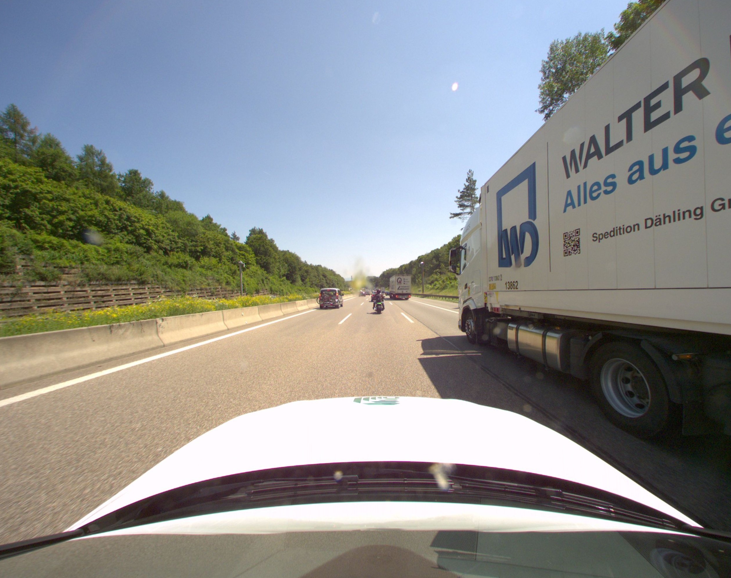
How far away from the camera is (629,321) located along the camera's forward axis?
2.85 m

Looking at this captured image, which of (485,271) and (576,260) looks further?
(485,271)

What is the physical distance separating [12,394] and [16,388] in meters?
0.48

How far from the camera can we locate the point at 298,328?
1199 centimetres

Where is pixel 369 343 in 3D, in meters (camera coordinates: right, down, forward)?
(0.13, 1.57, 8.27)

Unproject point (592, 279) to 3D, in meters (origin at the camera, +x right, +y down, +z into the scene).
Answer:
(2.69, -0.11, 3.28)

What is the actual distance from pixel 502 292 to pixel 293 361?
4640 millimetres

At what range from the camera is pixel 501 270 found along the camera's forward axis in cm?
571

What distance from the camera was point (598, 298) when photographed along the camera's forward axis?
3193 mm

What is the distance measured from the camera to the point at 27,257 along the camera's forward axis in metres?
25.4

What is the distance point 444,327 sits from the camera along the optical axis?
11.5 meters

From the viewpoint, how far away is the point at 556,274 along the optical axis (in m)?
3.94

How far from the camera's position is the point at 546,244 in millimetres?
4161

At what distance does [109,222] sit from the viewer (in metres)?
37.9

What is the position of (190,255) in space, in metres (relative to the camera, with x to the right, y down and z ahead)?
(-33.17, -6.31, 54.52)

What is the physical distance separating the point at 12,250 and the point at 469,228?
1428 inches

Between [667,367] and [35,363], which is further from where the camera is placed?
[35,363]

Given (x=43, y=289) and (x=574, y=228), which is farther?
(x=43, y=289)

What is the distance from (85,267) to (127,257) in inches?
218

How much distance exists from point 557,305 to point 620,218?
1423mm

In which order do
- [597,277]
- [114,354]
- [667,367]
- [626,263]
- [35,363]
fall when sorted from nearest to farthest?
1. [667,367]
2. [626,263]
3. [597,277]
4. [35,363]
5. [114,354]

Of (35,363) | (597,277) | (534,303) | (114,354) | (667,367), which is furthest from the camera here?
(114,354)

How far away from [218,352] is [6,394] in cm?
345
